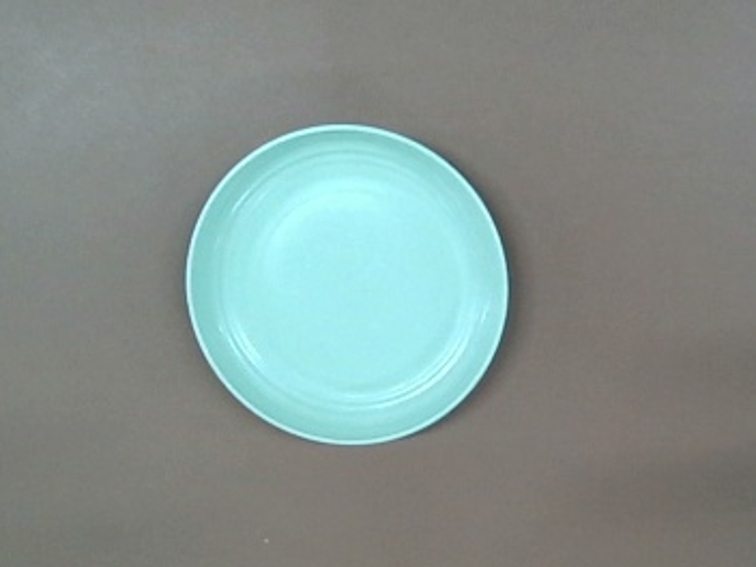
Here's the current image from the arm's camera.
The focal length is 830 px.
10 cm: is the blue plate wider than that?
yes
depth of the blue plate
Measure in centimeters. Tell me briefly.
Roughly 52.9 cm.
